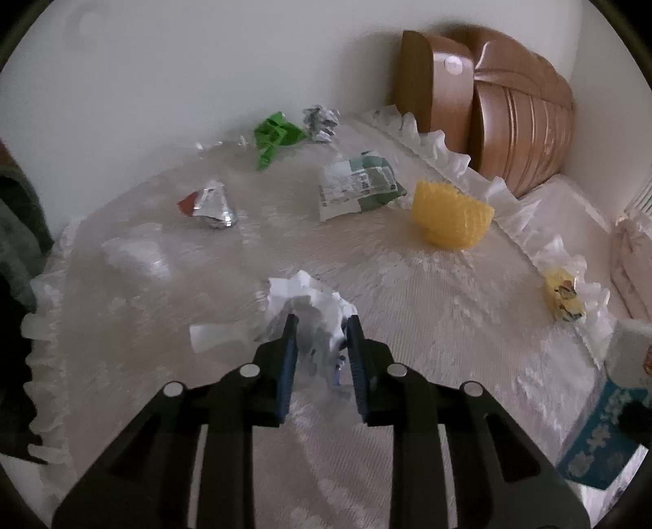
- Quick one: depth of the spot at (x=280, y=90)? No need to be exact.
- approximately 13 inches
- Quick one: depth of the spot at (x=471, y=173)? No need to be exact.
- approximately 12 inches
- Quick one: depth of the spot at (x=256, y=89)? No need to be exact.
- approximately 12 inches
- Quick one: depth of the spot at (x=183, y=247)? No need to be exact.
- approximately 10 inches
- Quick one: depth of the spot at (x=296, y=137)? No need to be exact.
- approximately 13 inches
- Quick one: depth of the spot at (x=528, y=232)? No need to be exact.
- approximately 9 inches
